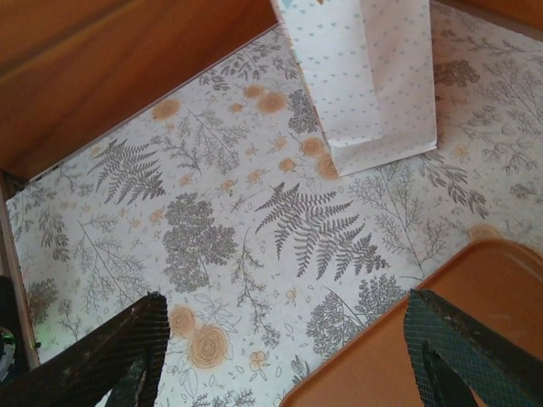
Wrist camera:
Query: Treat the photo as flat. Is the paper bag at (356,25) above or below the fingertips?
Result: above
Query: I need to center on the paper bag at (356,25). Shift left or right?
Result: right
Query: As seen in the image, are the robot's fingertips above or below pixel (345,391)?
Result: above
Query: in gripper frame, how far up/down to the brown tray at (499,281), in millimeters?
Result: down by 140 millimeters
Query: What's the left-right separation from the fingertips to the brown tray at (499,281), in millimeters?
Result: right by 191 millimeters
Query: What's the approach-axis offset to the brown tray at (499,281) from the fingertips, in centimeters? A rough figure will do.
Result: 17 centimeters
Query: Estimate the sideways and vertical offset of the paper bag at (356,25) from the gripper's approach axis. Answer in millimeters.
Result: right by 51 millimeters, up by 63 millimeters
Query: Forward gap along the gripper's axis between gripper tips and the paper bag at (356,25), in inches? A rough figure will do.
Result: 8 inches
